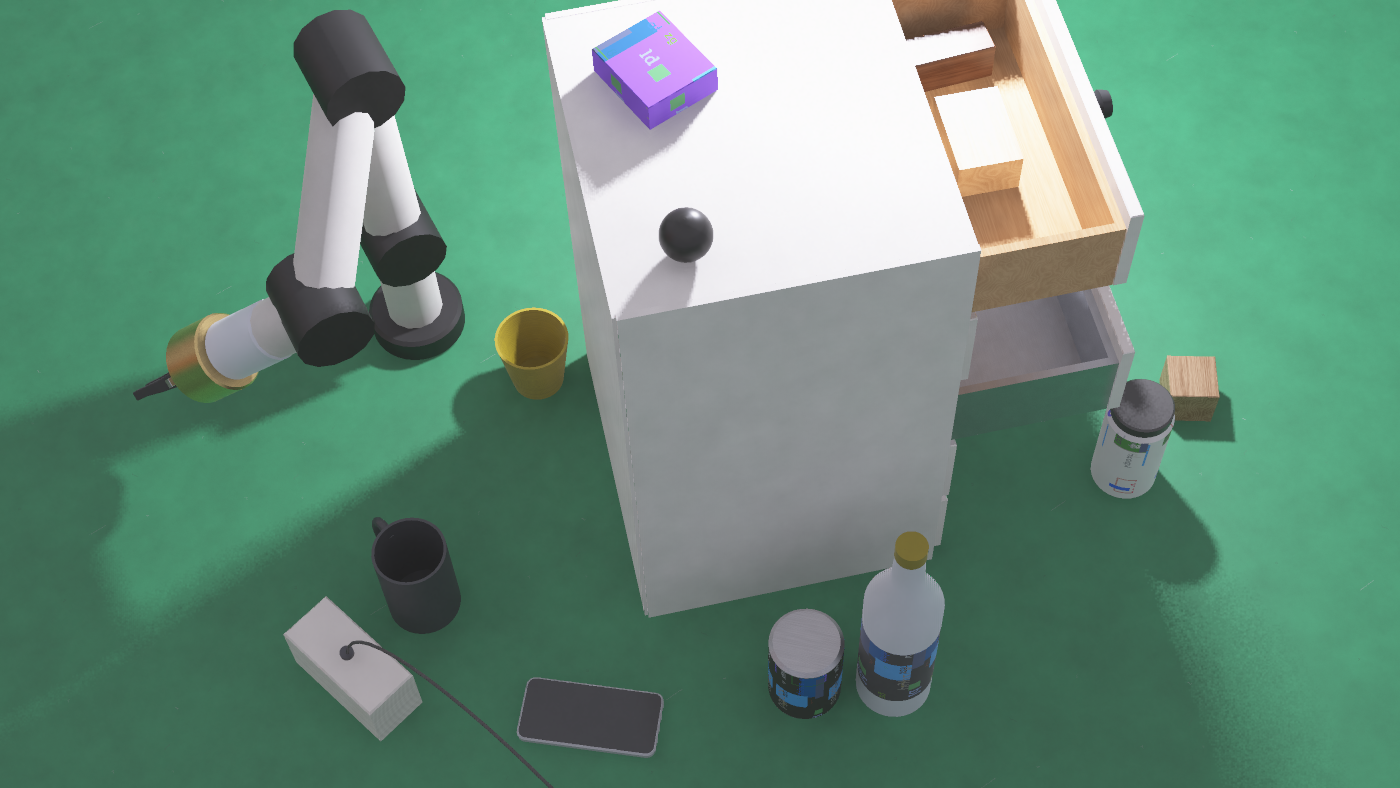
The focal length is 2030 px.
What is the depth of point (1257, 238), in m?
2.341
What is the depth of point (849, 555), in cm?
208.7
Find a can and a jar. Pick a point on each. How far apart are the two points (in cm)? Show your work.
Can: pixel (805, 663), depth: about 195.8 cm
Jar: pixel (1133, 439), depth: about 206.3 cm
Difference across the image: about 40.1 cm
Depth difference = 206.3 - 195.8 = 10.5 cm
Total distance = sqrt(difference across the image^2 + depth difference^2) = sqrt(40.1^2 + 10.5^2) = 41.5 cm
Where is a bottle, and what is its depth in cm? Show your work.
Position in the image: (900, 631)
Edges: (862, 617), (940, 630)
Apparent size = sqrt((940 - 862)^2 + (630 - 617)^2) = 79 px
Actual size: about 7.3 cm
Depth = focal length * actual size / apparent size = 2030 * 7.3 / 79 = 187.6 cm
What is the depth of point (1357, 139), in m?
2.413
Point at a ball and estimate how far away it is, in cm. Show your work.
Position in the image: (685, 234)
Edges: (686, 207), (686, 262)
Apparent size = 262 - 207 = 55 px
Actual size: about 4.4 cm
Depth = focal length * actual size / apparent size = 2030 * 4.4 / 55 = 162.4 cm
